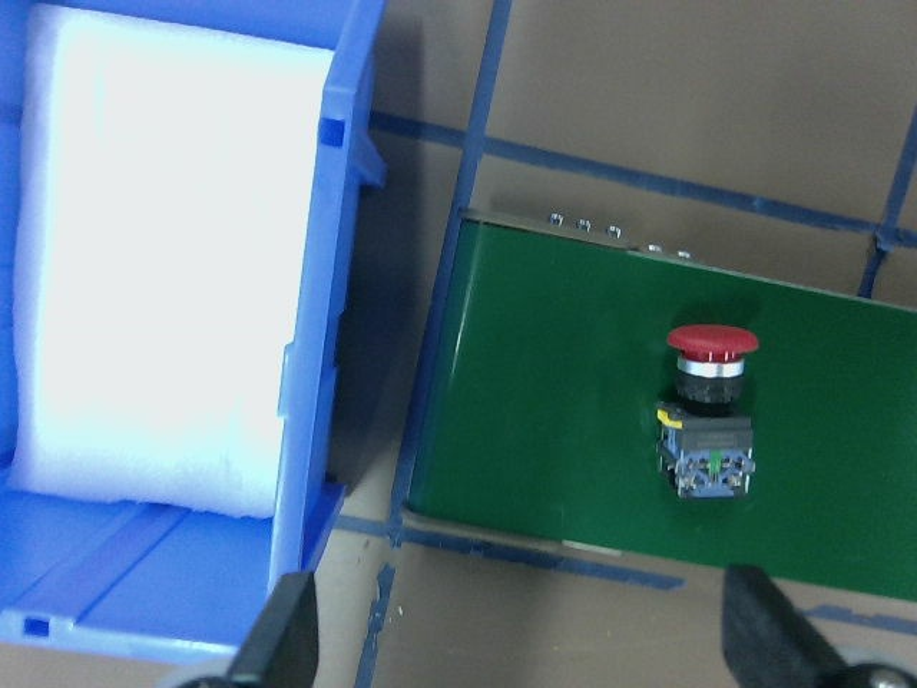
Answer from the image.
Does the blue plastic bin at (154, 581) sit on the left-hand side of the gripper in this picture?
=> yes
The red button at (702, 343): left or right of the hand?
=> right
What vertical correction in the tool frame aligns the tool tip with the red button at (702, 343)? I need it in centimetres. Leave out the unit. Count up as positive.
=> 4.2
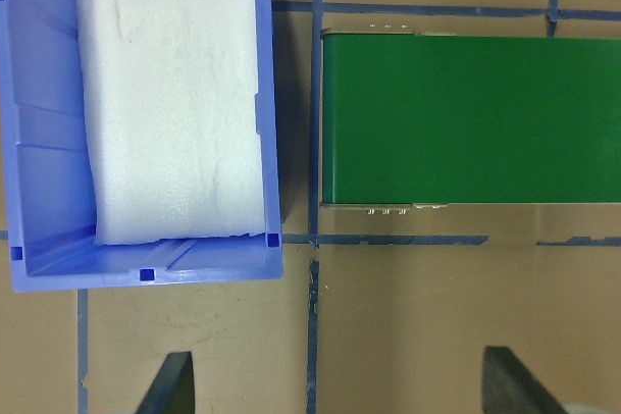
Does the blue plastic bin at (55, 255) sit on the left-hand side of the gripper in this picture?
=> yes
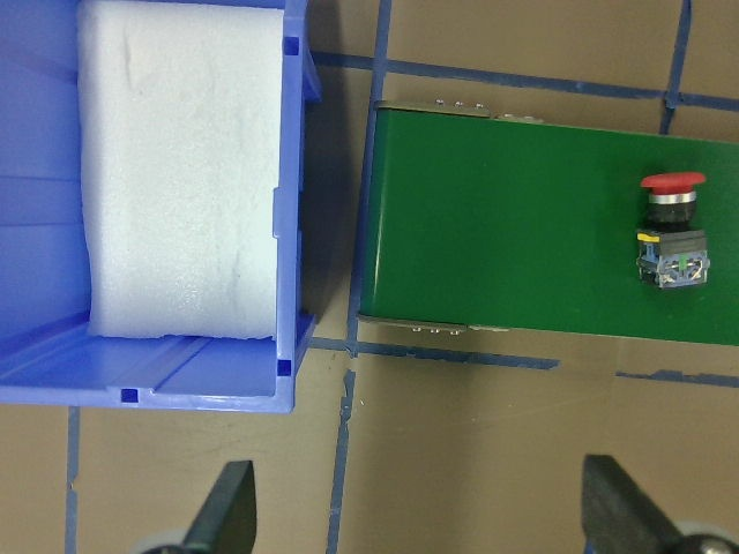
Does the blue plastic bin at (52, 362) sit on the left-hand side of the gripper in this picture?
=> yes
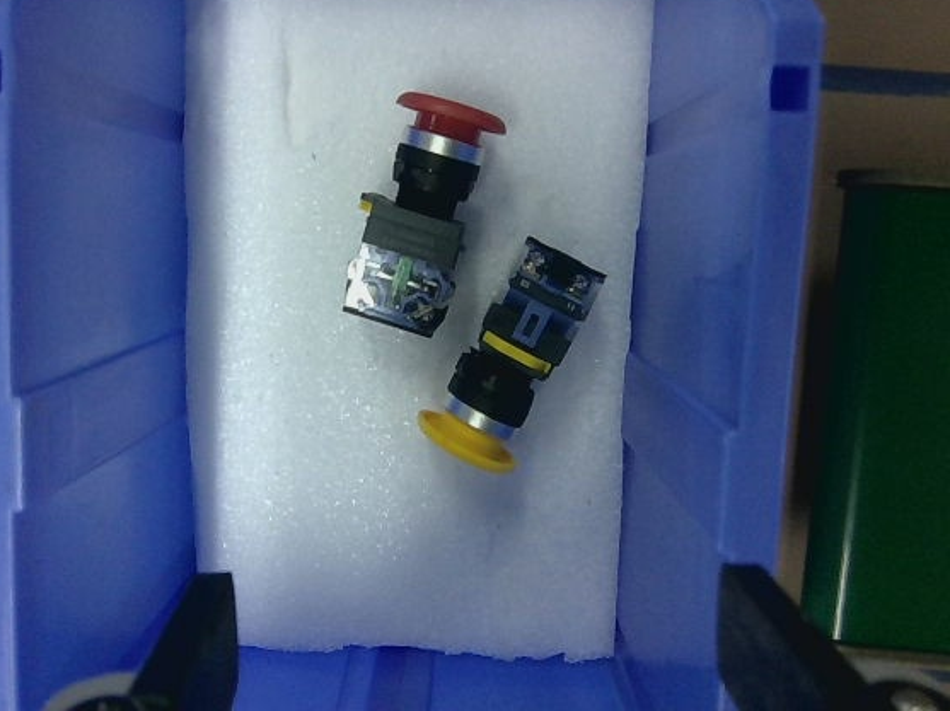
Does the blue plastic bin at (75, 24) sit on the left-hand side of the gripper in this picture?
=> yes
